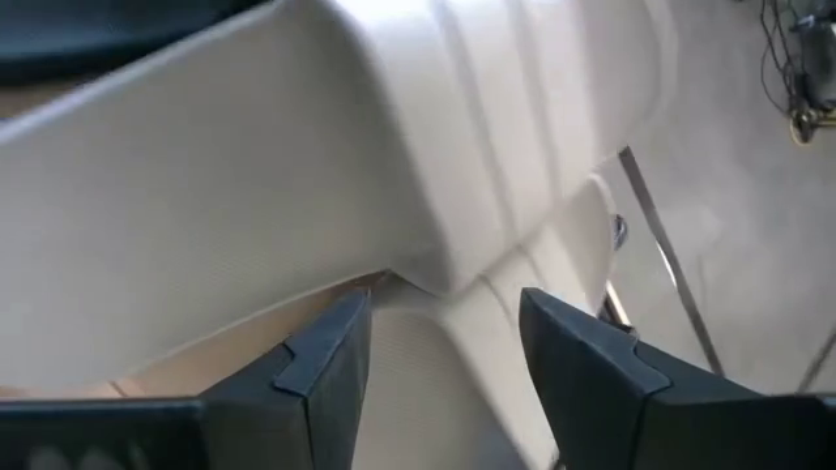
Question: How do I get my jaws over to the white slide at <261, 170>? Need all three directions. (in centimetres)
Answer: Left by 5.6 centimetres, then up by 2.9 centimetres, then forward by 2.8 centimetres

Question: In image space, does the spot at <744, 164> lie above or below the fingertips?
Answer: Above

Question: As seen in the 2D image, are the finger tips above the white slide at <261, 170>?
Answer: No

